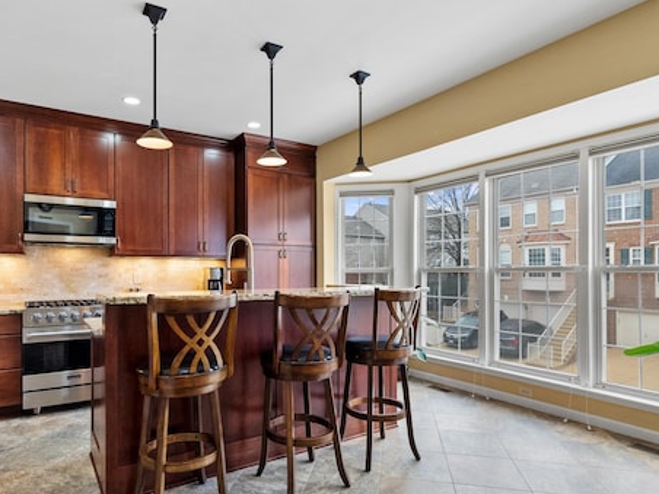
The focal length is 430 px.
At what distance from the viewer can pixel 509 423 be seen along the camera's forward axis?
11.2 feet

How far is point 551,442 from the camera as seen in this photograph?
3.07 m

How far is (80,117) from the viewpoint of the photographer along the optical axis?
392 cm

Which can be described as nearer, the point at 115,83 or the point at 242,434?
the point at 242,434

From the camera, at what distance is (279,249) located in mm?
4857

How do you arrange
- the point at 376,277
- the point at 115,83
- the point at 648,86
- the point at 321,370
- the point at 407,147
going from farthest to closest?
1. the point at 376,277
2. the point at 407,147
3. the point at 115,83
4. the point at 648,86
5. the point at 321,370

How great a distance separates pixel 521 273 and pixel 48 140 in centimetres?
449

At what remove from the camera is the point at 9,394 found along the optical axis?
3.22 metres

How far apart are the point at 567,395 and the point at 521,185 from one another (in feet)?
6.06

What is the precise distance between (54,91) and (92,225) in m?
1.19

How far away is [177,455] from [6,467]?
1.13 meters

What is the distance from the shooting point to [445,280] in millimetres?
4755

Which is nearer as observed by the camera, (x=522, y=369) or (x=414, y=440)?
(x=414, y=440)

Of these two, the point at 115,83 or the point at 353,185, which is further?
the point at 353,185

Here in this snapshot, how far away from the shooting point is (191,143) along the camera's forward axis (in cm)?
460

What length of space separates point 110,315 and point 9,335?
194cm

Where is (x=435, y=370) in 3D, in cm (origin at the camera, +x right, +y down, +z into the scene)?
(110, 132, 464)

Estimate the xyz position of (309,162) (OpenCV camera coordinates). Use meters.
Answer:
(-0.25, -0.99, 5.15)

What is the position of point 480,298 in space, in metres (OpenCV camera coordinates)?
(1.46, 0.51, 4.40)

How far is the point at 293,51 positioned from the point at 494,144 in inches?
73.9

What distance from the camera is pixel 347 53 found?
9.79 ft

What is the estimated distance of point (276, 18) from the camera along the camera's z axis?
255 centimetres

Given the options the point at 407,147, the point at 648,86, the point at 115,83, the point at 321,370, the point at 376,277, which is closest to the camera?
the point at 321,370
